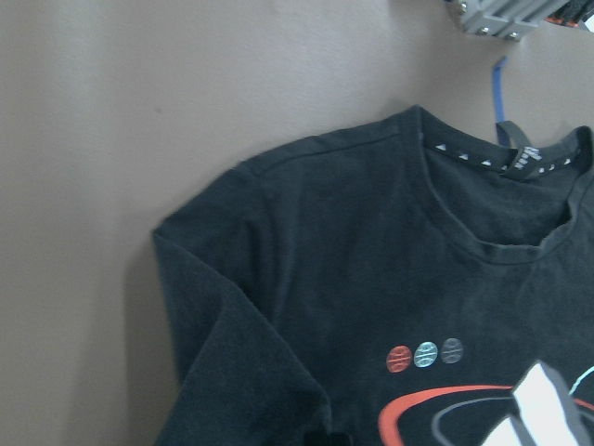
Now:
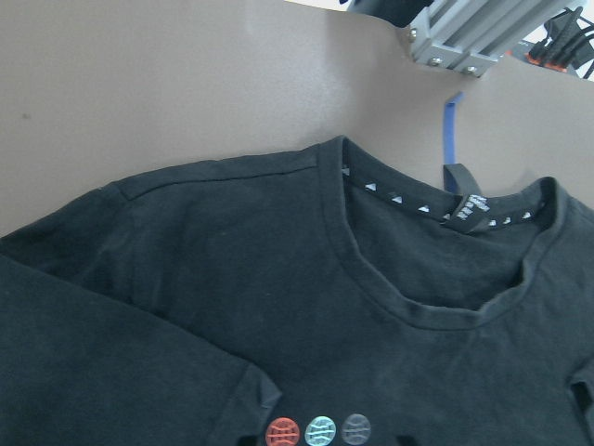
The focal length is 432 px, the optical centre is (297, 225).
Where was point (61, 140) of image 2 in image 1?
[191, 129]
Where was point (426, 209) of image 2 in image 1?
[488, 163]
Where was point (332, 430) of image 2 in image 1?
[435, 352]
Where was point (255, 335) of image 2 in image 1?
[368, 281]
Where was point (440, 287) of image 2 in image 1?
[505, 229]
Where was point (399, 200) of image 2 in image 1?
[465, 157]
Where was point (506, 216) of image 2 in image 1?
[551, 163]
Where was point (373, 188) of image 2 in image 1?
[443, 148]
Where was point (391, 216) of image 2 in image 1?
[460, 171]
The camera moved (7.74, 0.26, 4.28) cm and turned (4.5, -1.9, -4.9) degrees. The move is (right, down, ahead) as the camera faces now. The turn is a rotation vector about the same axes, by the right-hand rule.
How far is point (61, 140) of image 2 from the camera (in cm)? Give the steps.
Match in image 1: (191, 129)
Lens distortion: small
Corrected for the turn = (191, 129) rotated by (-4.5, 1.9, 4.9) degrees = (214, 157)
Disparity in x = 214 - 61 = 153 px
Pixels from centre = 214 - 297 = -83 px
Depth = (focal length × move right - pixels from centre × move ahead) / disparity = (432 × 7.74 - (-83) × 4.28) / 153 = (3343.68 - (-355.24)) / 153 = 3698.92 / 153 = 24.2 cm
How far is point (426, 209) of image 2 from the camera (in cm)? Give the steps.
Match in image 1: (488, 163)
Lens distortion: small
Corrected for the turn = (488, 163) rotated by (-4.5, 1.9, 4.9) degrees = (507, 214)
Disparity in x = 507 - 426 = 81 px
Pixels from centre = 507 - 297 = 210 px
Depth = (focal length × move right - pixels from centre × move ahead) / disparity = (432 × 7.74 - 210 × 4.28) / 81 = (3343.68 - 898.8) / 81 = 2444.88 / 81 = 30.2 cm
